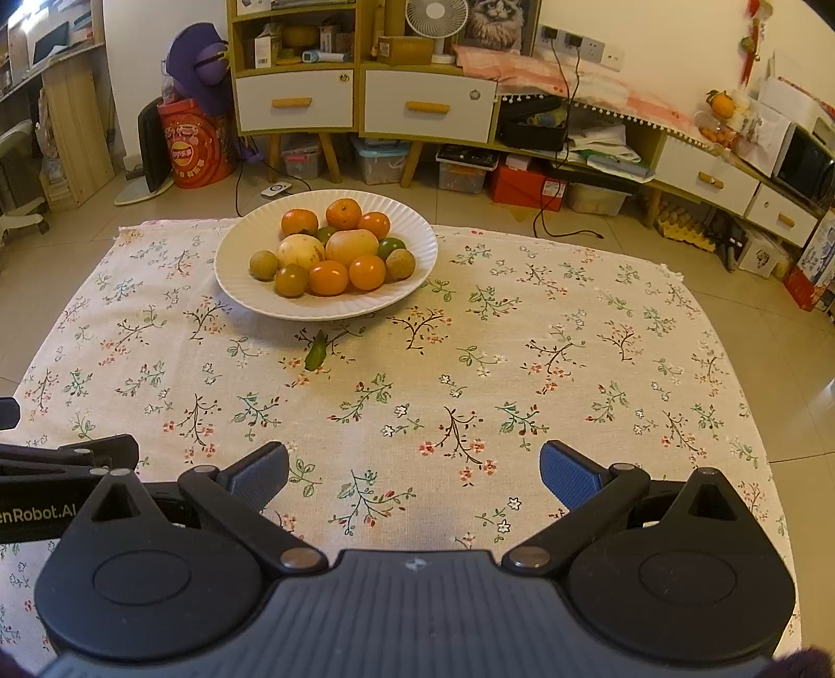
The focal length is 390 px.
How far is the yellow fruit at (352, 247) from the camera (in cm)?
36.1
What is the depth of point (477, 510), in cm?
23.6
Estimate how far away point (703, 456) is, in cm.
26.4
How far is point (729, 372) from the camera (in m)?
0.333
